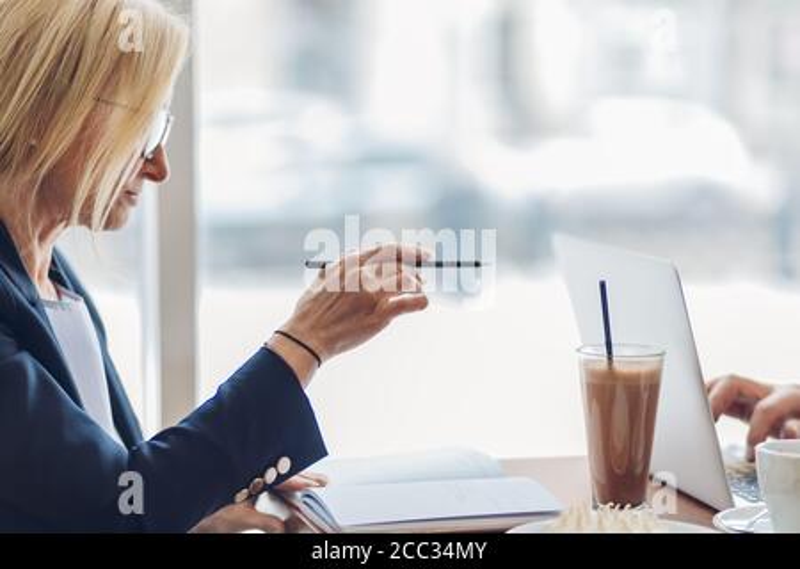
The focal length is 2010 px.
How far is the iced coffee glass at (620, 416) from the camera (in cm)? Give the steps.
Endpoints: (620, 345), (620, 506)
Real span ~ 14.7 cm
Apparent span = 506 - 345 = 161 px
Distance from the camera = focal length * real span / apparent span = 2010 * 14.7 / 161 = 183.5 cm
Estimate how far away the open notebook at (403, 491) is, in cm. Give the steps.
Endpoints: (280, 496), (556, 496)
Real span ~ 26.1 cm
Apparent span = 556 - 280 = 276 px
Distance from the camera = focal length * real span / apparent span = 2010 * 26.1 / 276 = 190.1 cm
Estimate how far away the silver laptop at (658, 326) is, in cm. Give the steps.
Endpoints: (556, 235), (732, 505)
Real span ~ 30.4 cm
Apparent span = sqrt((732 - 556)**2 + (505 - 235)**2) = 322 px
Distance from the camera = focal length * real span / apparent span = 2010 * 30.4 / 322 = 189.8 cm
